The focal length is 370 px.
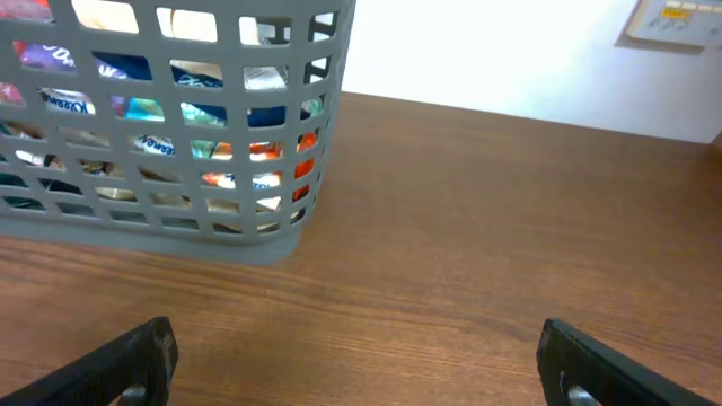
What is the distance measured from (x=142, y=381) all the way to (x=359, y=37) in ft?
1.809

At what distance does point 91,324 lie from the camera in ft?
0.813

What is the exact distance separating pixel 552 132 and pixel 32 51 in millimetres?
613

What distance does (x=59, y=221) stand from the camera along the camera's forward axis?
27.4 centimetres

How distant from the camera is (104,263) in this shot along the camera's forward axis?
0.942 feet

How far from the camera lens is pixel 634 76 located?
21.78 inches

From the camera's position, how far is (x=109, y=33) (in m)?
0.163

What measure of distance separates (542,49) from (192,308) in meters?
0.568

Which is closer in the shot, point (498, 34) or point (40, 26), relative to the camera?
point (40, 26)

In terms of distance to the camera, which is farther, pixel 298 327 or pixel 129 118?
pixel 298 327

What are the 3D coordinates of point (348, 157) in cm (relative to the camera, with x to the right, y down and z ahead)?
(-1.2, -5.4, 44.6)

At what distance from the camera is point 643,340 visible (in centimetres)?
28.9

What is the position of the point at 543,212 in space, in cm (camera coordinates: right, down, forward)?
(20.6, 1.2, 40.5)

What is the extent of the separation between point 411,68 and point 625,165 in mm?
341

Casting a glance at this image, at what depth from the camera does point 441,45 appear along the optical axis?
1.795ft

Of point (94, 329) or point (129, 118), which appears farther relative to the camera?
point (94, 329)

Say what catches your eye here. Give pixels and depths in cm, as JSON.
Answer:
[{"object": "white wall", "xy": [484, 51], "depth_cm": 54.7}, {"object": "brown wooden table", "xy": [475, 261], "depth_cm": 33.6}, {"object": "beige wall panel", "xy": [671, 20], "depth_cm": 49.6}, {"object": "large dark grey plastic basket", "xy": [148, 230], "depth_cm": 27.3}]

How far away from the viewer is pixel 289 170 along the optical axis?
0.766ft
